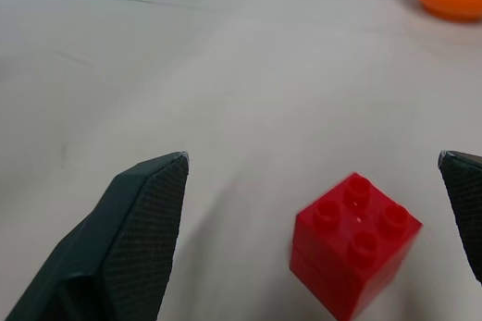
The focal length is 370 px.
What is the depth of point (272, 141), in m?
0.18
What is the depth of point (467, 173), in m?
0.09
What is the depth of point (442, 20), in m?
0.29
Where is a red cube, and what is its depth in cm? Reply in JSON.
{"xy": [356, 231], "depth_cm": 10.8}
